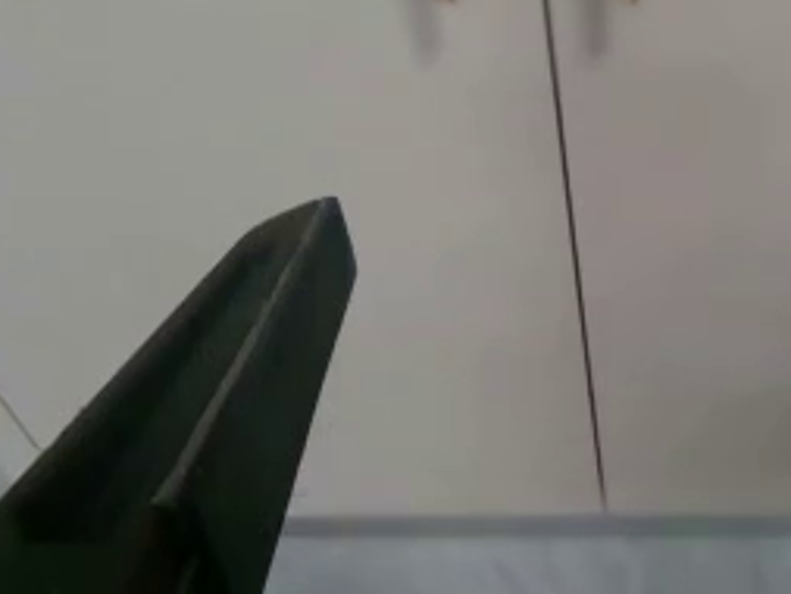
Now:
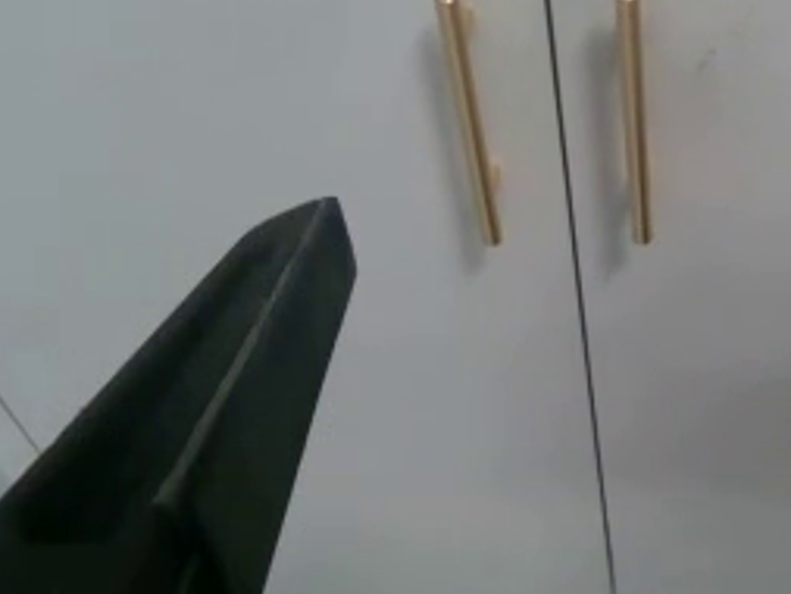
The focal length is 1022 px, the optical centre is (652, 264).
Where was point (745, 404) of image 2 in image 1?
[751, 242]
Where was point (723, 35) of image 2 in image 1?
out of view
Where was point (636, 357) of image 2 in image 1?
[624, 176]
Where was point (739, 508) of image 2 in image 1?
[744, 380]
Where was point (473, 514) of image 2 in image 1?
[441, 387]
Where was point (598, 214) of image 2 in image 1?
out of view
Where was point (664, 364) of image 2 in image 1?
[657, 185]
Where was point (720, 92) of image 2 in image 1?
out of view
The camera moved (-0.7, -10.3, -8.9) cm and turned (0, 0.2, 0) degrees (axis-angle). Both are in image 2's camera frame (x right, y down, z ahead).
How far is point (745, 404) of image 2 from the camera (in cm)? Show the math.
In image 1: (751, 242)
Lens distortion: small
With the camera's turn undone = (751, 242) rotated by (0, -0.2, 0) degrees = (747, 242)
Disparity in y = 242 - 404 = -162 px
Pixels from centre = 242 - 264 = -22 px
Depth = (focal length * move down - pixels from centre * move ahead) / disparity = (1022 * (-10.3) - (-22) * (-8.9)) / (-162) = (-10526.6 - 195.8) / (-162) = -10722.4 / (-162) = 66.2 cm
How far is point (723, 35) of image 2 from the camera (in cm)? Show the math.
In image 1: out of view, so can't triangulate
Estimated depth: about 46.3 cm
